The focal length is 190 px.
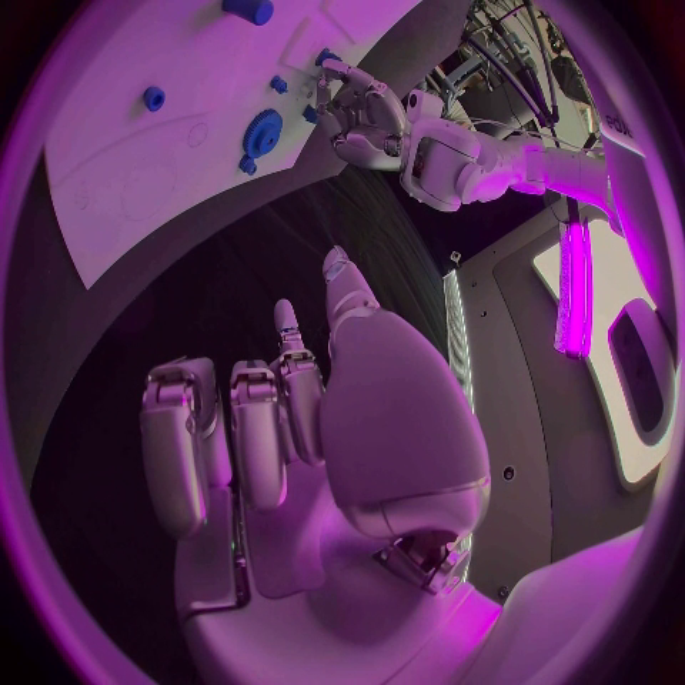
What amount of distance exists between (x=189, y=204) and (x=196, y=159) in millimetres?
59

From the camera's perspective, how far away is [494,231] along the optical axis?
1868 mm

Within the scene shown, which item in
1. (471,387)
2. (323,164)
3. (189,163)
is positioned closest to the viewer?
(189,163)

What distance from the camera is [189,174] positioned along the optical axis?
0.483ft

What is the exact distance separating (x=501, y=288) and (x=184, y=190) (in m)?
2.311

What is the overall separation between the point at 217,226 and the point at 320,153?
32.1 cm

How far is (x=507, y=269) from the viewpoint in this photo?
1545 mm

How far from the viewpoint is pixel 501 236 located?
1.837m

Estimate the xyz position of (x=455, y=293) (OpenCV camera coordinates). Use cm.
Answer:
(150.7, -49.2, 214.9)

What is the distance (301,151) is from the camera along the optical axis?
0.344 metres

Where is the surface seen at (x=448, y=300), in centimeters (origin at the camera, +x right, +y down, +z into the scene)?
(142.7, -42.3, 220.6)

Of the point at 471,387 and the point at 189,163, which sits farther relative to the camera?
the point at 471,387

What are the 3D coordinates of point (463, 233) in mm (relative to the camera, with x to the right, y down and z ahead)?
(1697, -1170, 2120)

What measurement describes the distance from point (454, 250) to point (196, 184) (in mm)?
2956

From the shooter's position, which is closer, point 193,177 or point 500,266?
point 193,177

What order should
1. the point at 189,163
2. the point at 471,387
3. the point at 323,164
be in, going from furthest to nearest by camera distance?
the point at 471,387 > the point at 323,164 > the point at 189,163

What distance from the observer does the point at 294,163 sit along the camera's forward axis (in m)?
0.361

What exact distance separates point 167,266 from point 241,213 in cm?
17.7

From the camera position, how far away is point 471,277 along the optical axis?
2016mm

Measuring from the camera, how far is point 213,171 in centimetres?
17.9

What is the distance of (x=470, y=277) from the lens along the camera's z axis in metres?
2.045

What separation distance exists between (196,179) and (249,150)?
0.076 metres

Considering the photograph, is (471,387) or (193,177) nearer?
(193,177)
